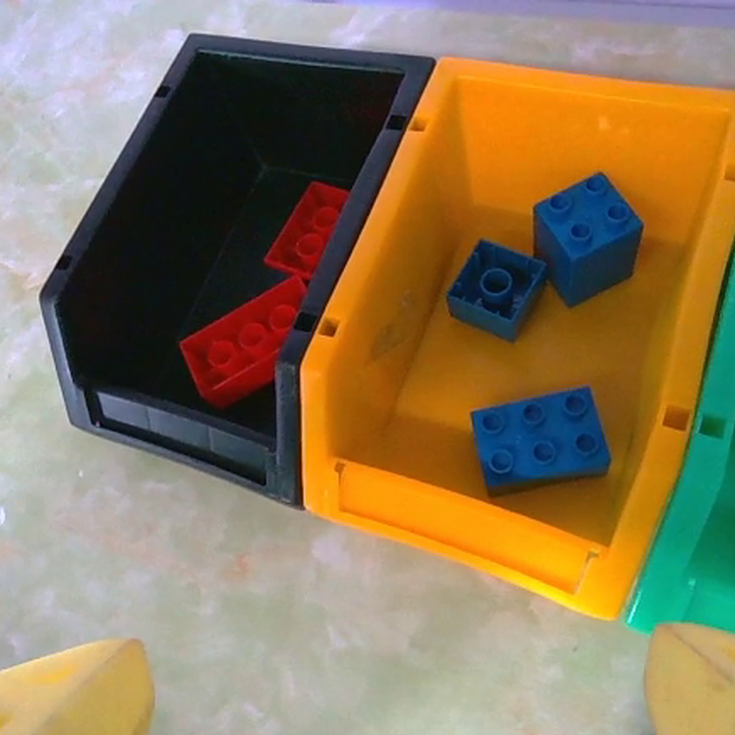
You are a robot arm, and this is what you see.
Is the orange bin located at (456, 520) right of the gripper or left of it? Right
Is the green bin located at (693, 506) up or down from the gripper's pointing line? Down
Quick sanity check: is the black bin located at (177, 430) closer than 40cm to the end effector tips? Yes
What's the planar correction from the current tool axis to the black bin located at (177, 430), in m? Left 0.087m and down 0.051m
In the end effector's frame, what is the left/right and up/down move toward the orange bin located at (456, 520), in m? Right 0.023m and down 0.060m
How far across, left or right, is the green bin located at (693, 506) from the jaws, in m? Right 0.086m
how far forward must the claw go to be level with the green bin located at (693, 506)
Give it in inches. Around 3.4in
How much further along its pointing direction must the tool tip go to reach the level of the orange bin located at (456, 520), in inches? Around 4.8in
